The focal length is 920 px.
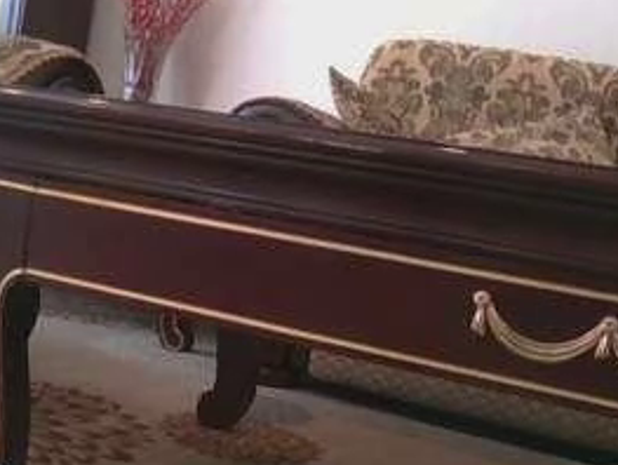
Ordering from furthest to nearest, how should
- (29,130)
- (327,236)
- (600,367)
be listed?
(29,130)
(327,236)
(600,367)

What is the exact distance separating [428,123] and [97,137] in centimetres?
175.4

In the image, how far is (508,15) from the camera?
2928 millimetres

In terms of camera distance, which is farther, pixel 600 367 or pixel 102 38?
pixel 102 38

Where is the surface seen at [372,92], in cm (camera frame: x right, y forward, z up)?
(17.8, 270.7, 39.9)

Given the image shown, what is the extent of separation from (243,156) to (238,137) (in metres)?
0.020

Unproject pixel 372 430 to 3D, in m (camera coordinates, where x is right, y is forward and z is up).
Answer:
(0.128, 1.878, -0.408)

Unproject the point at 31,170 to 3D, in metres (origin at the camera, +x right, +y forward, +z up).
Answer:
(-0.307, 1.006, 0.069)

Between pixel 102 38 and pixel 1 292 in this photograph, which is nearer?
pixel 1 292

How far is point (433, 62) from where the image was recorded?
8.830 feet

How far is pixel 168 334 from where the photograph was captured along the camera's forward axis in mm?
2378

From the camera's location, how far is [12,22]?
3.005 metres

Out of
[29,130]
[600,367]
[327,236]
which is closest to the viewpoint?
[600,367]

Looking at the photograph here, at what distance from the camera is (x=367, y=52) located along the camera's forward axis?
3.072 metres

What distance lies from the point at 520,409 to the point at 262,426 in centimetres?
55.8

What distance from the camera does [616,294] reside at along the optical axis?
2.644 ft

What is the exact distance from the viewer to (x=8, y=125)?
1.005 m

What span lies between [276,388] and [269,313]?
1.246 meters

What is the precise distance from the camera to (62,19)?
3231 millimetres

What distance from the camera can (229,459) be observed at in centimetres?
149.9

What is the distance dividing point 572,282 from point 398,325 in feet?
0.528

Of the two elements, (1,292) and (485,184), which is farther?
(1,292)

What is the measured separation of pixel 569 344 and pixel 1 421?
629mm
